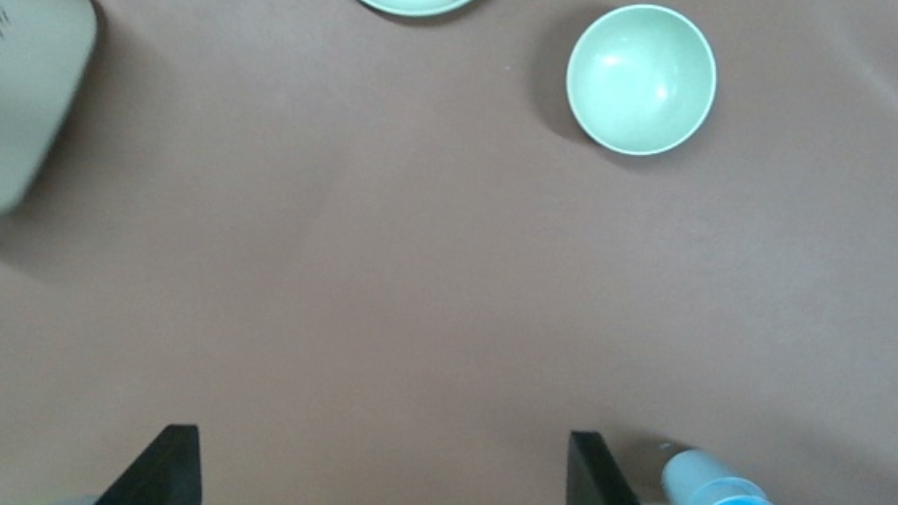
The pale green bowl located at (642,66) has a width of 0.13 m.
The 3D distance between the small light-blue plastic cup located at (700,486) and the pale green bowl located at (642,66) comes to 0.40 m.
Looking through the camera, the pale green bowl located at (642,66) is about 0.60 m away.
